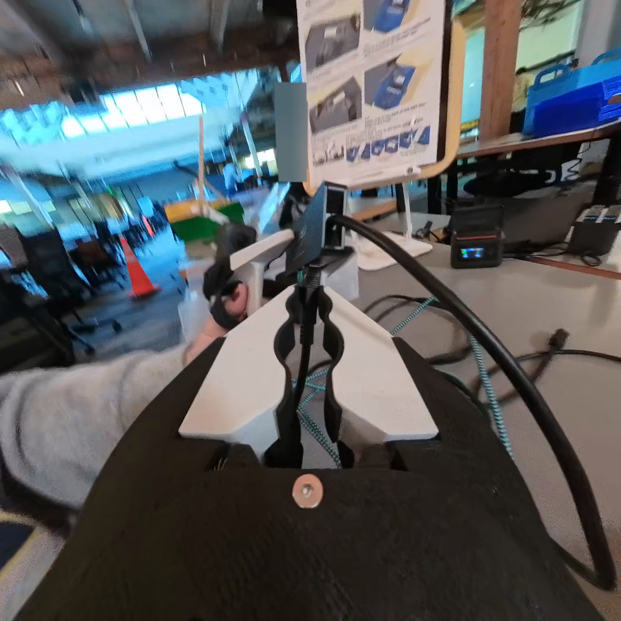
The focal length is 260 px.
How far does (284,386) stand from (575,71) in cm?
233.2

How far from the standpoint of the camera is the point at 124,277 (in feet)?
14.573

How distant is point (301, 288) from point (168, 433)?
8.6 centimetres

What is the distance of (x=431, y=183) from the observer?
2239 millimetres

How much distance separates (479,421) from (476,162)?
2.310 m

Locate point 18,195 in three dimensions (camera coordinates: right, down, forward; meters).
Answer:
(-5.245, -2.066, 4.682)

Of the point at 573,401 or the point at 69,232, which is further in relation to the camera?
the point at 69,232

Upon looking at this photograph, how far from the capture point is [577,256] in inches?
15.99

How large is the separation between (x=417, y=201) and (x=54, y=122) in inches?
242.64

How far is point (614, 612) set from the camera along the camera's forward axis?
12.8 centimetres

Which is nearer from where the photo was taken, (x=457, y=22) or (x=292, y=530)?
(x=292, y=530)

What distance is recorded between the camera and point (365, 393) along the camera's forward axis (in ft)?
0.244

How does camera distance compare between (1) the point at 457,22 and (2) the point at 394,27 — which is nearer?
(1) the point at 457,22

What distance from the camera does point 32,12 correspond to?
3.204m

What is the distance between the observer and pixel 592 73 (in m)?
1.385

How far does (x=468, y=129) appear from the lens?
137.31 inches

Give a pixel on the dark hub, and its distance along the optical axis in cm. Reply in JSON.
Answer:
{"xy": [310, 232], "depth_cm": 12.2}

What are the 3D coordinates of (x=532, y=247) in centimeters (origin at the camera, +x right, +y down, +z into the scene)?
(39.8, -11.3, 46.7)
